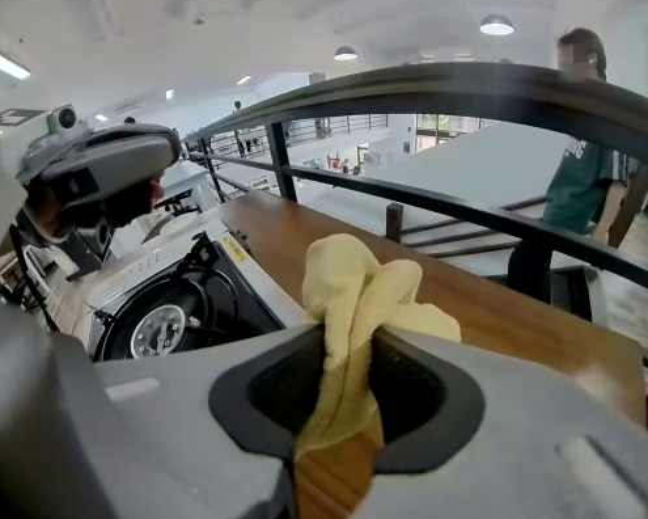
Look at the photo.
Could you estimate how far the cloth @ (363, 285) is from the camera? 10.4 centimeters
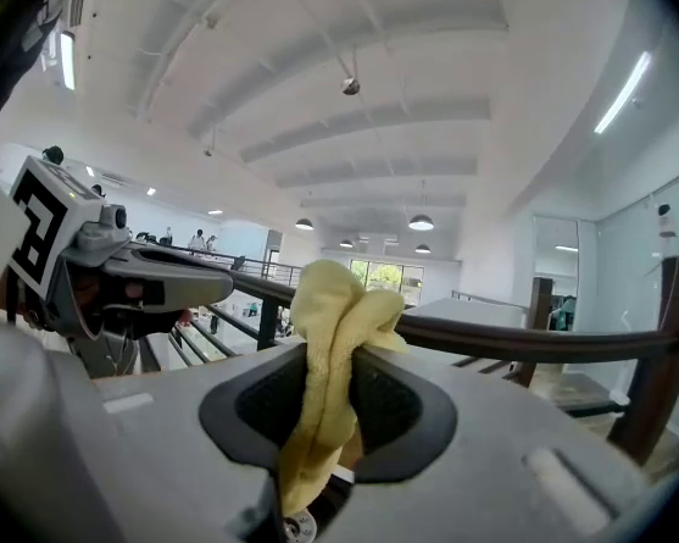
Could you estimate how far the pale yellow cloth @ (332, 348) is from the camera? 10.1 centimeters
